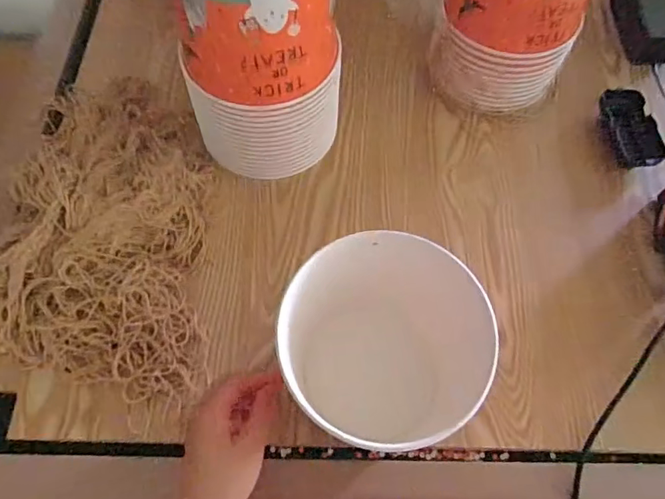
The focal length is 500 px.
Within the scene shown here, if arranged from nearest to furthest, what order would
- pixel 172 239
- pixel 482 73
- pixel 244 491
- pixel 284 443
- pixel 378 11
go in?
pixel 244 491, pixel 284 443, pixel 172 239, pixel 482 73, pixel 378 11

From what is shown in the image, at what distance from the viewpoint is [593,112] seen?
654mm

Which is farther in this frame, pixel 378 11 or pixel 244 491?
pixel 378 11

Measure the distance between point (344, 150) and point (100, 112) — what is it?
293 mm

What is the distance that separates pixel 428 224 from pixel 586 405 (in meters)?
0.24

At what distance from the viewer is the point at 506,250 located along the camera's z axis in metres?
0.55

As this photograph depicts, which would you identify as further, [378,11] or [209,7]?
[378,11]

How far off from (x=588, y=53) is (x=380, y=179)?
0.36m

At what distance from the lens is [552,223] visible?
1.872ft

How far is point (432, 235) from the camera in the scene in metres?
0.56

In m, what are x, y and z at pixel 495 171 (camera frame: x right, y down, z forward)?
(0.195, -0.093, 0.604)

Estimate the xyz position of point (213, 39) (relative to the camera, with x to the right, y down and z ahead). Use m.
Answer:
(-0.100, -0.176, 0.424)

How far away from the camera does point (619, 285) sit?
0.53m

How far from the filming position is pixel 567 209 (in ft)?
1.92

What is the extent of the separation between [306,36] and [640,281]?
42.3cm

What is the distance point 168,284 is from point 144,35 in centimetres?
39.5

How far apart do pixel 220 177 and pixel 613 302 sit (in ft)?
1.47

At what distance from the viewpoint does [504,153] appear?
61.7 centimetres

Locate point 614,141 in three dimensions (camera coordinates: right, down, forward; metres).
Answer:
(0.345, -0.133, 0.617)

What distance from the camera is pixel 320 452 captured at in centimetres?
47.7

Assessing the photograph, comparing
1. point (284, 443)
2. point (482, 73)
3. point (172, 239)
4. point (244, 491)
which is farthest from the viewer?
point (482, 73)

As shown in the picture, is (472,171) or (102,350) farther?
(472,171)

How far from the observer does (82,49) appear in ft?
2.20
